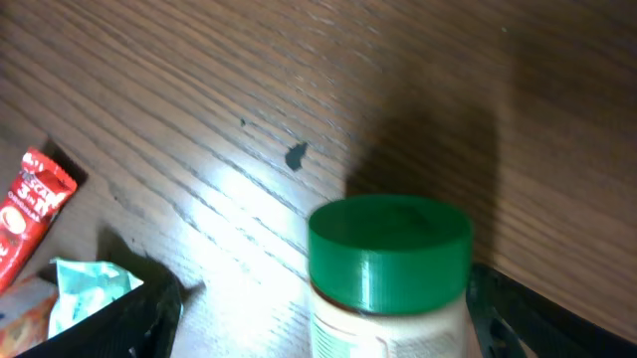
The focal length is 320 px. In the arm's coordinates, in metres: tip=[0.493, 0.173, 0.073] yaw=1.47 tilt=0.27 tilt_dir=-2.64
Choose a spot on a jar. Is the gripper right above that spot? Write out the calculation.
Jar: pixel (383, 264)
Spot straight below the gripper: (322, 267)
Error right in the image ≈ 0.020 m
Error up in the image ≈ 0.006 m
Image right, in the arm's axes = (cos(yaw), sin(yaw)) = (cos(1.47), sin(1.47)) = (0.101, 0.995)
Image up, in the arm's axes = (-sin(yaw), cos(yaw)) = (-0.995, 0.101)
Move = error right × image right + error up × image up = 0.020 × (0.101, 0.995) + 0.006 × (-0.995, 0.101) = (-0.004, 0.021) m
Goal = tip + move = (0.493, 0.173) + (-0.004, 0.021) = (0.489, 0.194) m
Distance to move = √((-0.004)² + 0.021²) = 0.021 m
Lined up (within 0.02 m)? 0.021 ≥ 0.02, so no
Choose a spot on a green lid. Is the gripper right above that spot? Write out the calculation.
Green lid: pixel (363, 271)
Spot straight below the gripper: (322, 267)
Error right in the image ≈ 0.014 m
Error up in the image ≈ 0.002 m
Image right, in the arm's axes = (cos(yaw), sin(yaw)) = (cos(1.47), sin(1.47)) = (0.101, 0.995)
Image up, in the arm's axes = (-sin(yaw), cos(yaw)) = (-0.995, 0.101)
Move = error right × image right + error up × image up = 0.014 × (0.101, 0.995) + 0.002 × (-0.995, 0.101) = (-0.001, 0.014) m
Goal = tip + move = (0.493, 0.173) + (-0.001, 0.014) = (0.492, 0.187) m
Distance to move = √((-0.001)² + 0.014²) = 0.014 m
Lined up (within 0.02 m)? 0.014 < 0.02, so yes
